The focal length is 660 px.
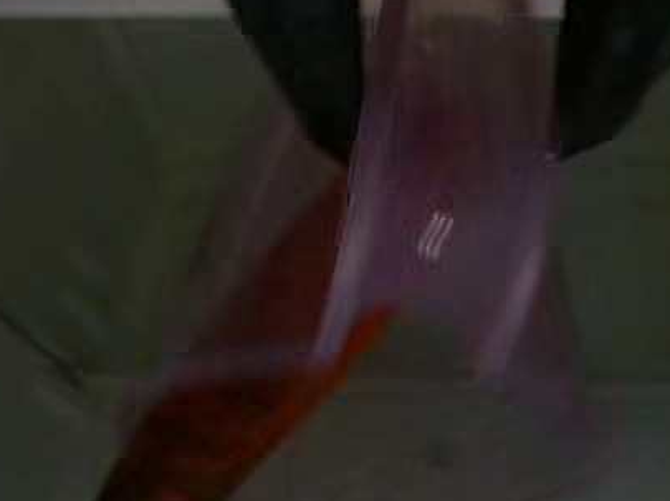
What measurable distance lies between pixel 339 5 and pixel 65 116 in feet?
1.16

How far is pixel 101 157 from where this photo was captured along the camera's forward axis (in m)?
0.42

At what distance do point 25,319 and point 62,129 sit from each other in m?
0.11

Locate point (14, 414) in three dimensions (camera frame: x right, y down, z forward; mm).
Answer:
(-165, 85, 358)

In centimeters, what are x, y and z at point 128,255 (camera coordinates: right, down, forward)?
(-13.5, 0.3, 44.8)

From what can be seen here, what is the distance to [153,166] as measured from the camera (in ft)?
1.57

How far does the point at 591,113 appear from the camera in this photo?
0.263ft

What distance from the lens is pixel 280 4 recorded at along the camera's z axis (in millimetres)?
69

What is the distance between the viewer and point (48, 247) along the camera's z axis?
0.38 metres

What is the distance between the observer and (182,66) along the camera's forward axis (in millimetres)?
440

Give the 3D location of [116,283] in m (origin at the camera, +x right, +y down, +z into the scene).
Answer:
(-0.139, 0.021, 0.435)

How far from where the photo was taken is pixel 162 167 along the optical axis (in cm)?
48.7

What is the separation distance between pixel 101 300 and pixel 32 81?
0.14 m

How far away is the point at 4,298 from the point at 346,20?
12.81 inches

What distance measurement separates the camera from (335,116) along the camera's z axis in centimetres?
8.2

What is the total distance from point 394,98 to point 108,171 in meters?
0.38

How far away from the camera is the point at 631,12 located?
0.07 meters
